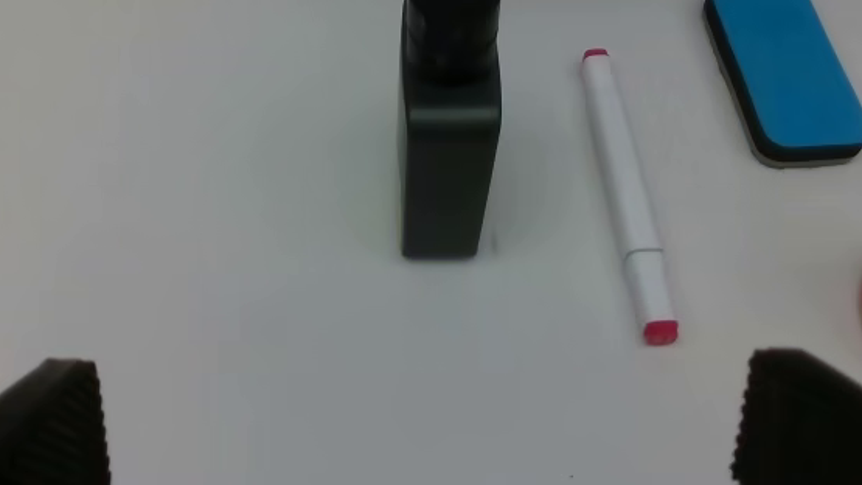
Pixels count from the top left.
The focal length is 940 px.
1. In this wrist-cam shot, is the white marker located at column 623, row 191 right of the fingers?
Yes.
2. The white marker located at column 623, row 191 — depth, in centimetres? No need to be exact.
It's roughly 42 cm from the lens.
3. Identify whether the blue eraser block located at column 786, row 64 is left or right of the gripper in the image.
It's right for the blue eraser block located at column 786, row 64.
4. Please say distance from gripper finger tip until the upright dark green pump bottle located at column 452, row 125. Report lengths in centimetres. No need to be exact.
21 cm.
